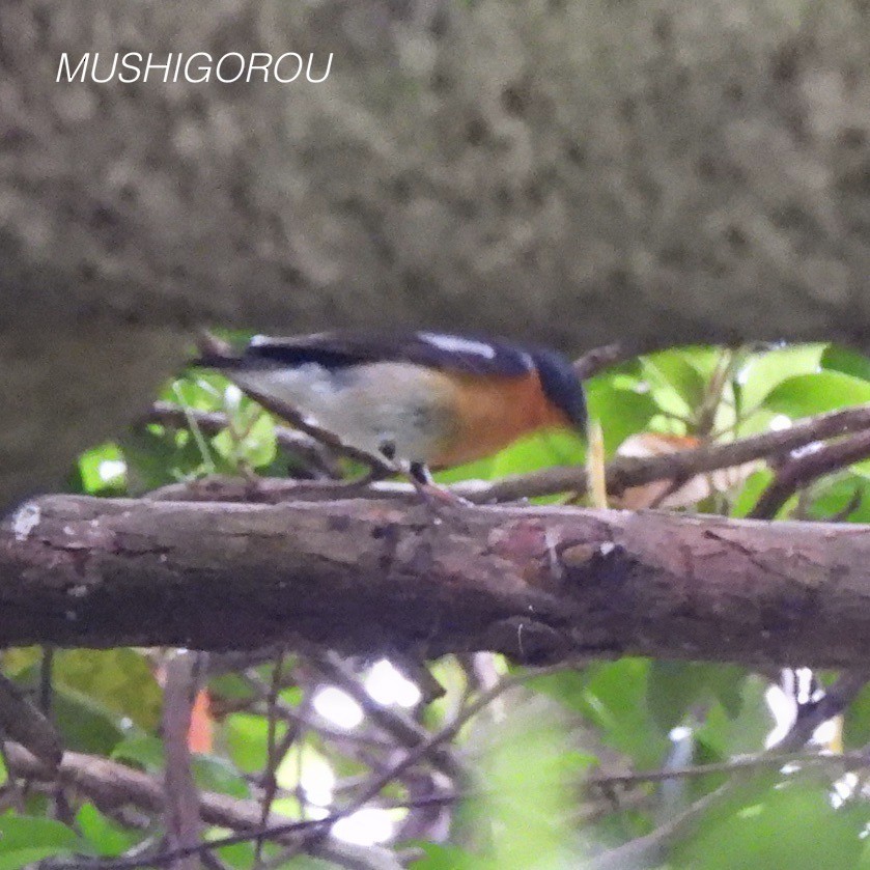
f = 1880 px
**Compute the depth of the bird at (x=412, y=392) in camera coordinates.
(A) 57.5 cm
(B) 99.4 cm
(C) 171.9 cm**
(A) 57.5 cm

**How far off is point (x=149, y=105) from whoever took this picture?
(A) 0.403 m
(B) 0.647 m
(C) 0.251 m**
(C) 0.251 m

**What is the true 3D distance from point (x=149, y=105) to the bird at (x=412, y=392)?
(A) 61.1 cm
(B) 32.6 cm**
(B) 32.6 cm

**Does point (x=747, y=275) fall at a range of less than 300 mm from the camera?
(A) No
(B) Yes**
(B) Yes

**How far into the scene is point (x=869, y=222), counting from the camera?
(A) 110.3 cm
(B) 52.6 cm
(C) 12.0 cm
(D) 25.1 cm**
(D) 25.1 cm

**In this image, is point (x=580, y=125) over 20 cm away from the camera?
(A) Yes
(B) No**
(A) Yes

